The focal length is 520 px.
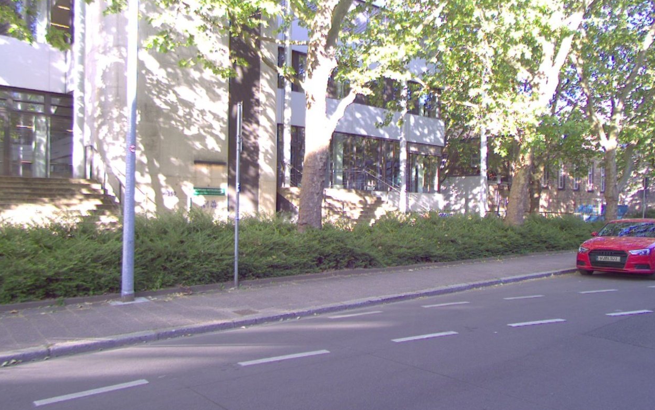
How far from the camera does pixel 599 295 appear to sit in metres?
9.64

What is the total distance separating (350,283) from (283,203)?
1134cm

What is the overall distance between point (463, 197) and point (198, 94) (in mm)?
31342

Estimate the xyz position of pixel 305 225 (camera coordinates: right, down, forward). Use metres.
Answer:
(-0.48, 0.43, 11.49)

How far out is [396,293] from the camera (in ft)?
30.6

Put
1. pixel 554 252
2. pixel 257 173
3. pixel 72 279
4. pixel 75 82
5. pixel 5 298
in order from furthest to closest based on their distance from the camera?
pixel 257 173 → pixel 554 252 → pixel 75 82 → pixel 72 279 → pixel 5 298

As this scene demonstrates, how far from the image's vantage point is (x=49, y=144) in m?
19.8

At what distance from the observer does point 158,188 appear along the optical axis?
16705mm

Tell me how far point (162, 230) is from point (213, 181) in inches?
317

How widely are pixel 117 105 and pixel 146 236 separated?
8199 millimetres

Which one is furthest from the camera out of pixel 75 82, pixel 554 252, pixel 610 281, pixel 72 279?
pixel 554 252

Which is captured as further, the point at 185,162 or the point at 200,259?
the point at 185,162

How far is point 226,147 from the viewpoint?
60.2 ft

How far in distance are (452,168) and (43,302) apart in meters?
46.3

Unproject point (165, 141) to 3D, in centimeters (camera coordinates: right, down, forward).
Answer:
(-532, -201, 1683)

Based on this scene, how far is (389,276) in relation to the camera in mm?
11045

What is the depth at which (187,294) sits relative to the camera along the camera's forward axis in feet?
27.7

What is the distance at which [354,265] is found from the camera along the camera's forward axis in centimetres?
1164

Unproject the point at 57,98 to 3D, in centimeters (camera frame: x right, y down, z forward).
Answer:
(-1232, -470, 2325)

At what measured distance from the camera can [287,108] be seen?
2139 cm

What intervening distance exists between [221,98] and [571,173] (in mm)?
45733

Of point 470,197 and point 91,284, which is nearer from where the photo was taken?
point 91,284

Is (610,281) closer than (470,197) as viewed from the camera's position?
Yes
